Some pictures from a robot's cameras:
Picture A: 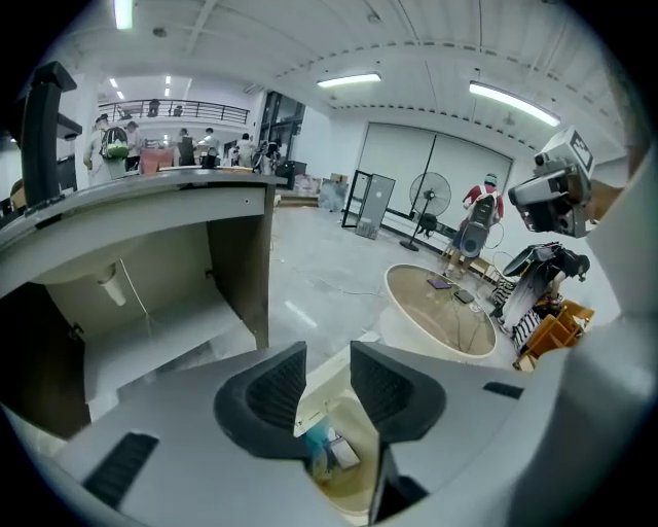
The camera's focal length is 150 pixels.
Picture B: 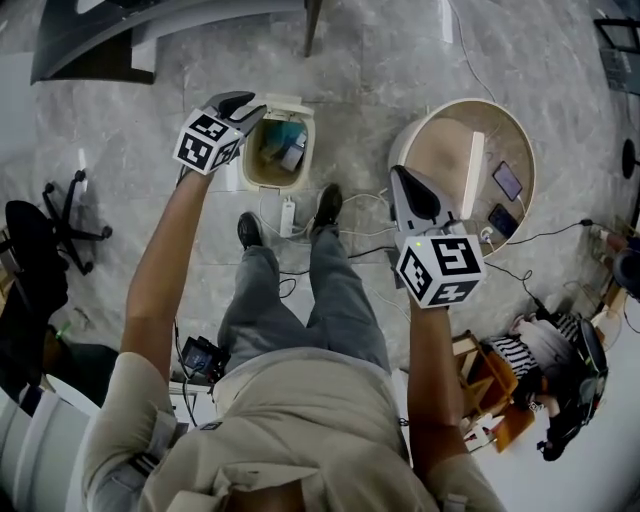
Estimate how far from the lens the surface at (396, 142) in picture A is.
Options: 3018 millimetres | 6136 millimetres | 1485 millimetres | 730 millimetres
3018 millimetres
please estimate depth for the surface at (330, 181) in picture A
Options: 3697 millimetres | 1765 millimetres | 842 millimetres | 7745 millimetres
3697 millimetres
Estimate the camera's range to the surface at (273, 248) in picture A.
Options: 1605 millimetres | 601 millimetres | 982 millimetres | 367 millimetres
1605 millimetres
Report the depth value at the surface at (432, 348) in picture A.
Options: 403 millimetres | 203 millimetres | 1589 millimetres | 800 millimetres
403 millimetres
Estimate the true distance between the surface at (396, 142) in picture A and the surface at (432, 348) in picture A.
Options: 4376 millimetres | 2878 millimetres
4376 millimetres
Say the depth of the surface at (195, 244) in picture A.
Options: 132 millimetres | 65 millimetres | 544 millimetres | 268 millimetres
544 millimetres
